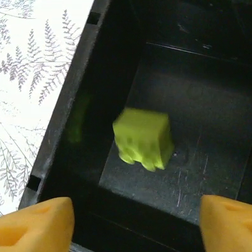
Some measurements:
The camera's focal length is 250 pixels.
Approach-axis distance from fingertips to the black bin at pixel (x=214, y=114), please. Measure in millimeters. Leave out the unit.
92
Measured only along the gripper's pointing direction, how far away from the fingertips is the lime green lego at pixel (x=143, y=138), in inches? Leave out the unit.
2.4
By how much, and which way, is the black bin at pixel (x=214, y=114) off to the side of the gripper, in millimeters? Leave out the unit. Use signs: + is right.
58
